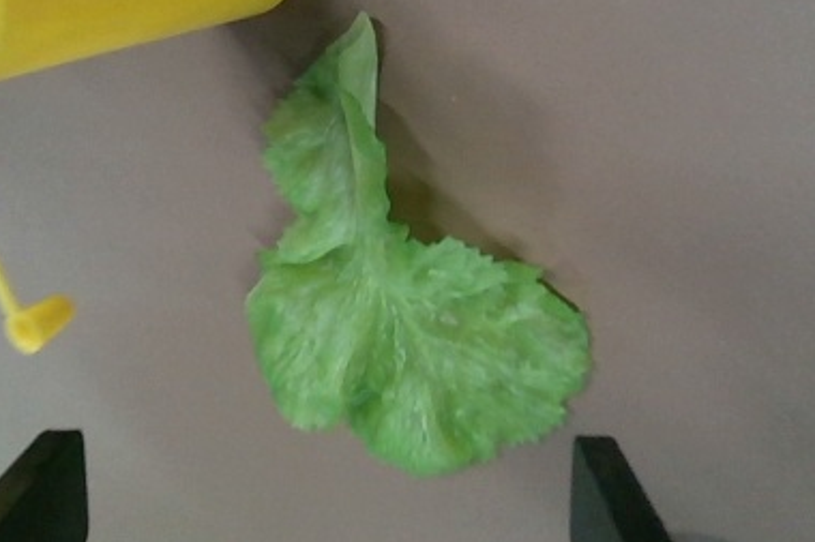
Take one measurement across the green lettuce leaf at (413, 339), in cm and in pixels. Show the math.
True size ~ 14.2 cm
Endpoints: (266, 132), (495, 453)
Apparent size = sqrt((495 - 266)**2 + (453 - 132)**2) = 394 px
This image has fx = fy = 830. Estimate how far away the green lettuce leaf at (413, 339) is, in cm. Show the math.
Depth = focal length * true size / apparent size = 830 * 14.2 / 394 = 29.9 cm
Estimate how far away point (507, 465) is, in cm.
31.1
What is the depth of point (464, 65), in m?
0.271
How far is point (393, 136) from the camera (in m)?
0.288
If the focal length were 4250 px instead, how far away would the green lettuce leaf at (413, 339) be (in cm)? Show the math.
Depth = focal length * true size / apparent size = 4250 * 14.2 / 394 = 153.2 cm
